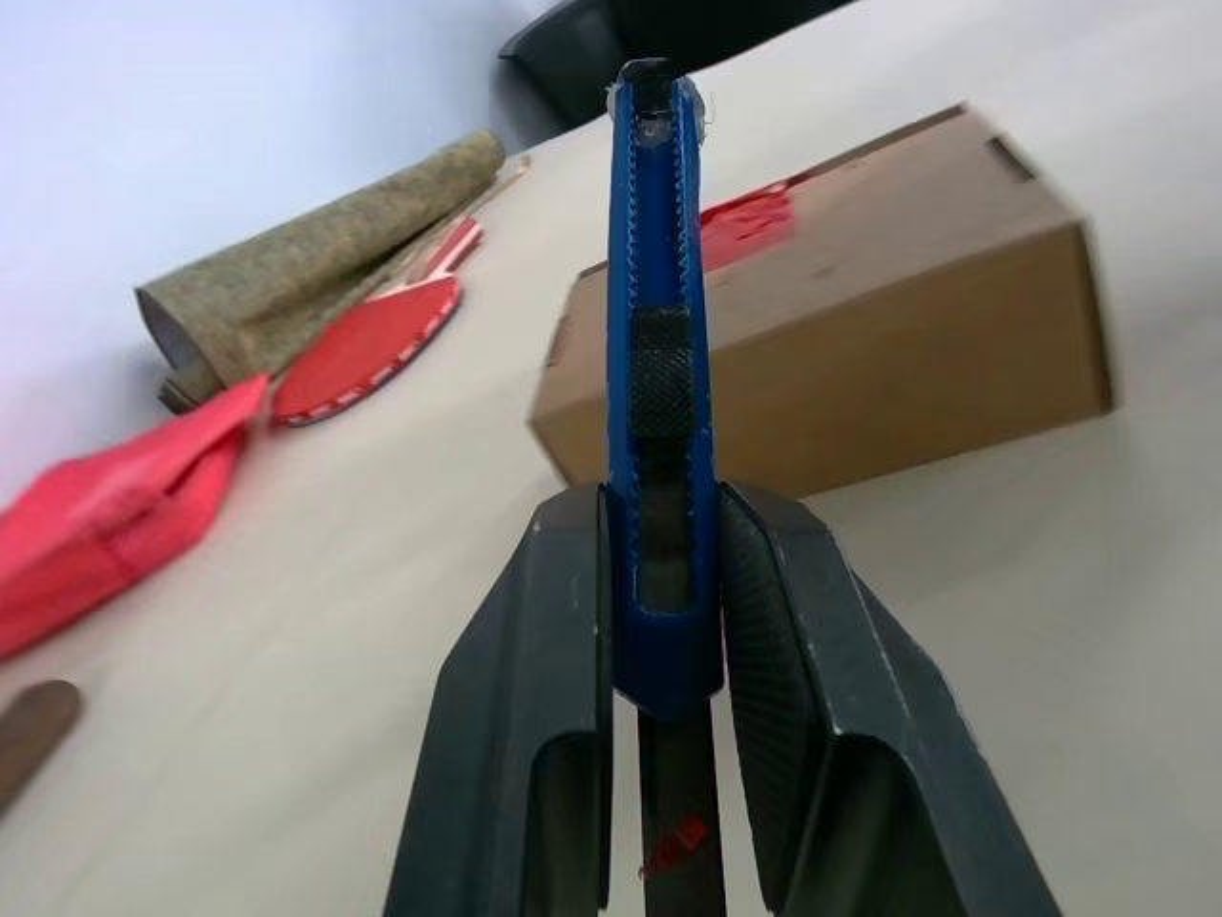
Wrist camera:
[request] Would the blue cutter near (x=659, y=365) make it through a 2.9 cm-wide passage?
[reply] yes
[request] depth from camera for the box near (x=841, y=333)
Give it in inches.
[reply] approx. 7.5 in
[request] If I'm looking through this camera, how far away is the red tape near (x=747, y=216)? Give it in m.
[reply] approx. 0.259 m
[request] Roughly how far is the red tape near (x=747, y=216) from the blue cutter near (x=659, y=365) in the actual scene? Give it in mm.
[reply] approx. 179 mm
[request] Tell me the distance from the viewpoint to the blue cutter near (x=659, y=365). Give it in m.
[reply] approx. 0.100 m
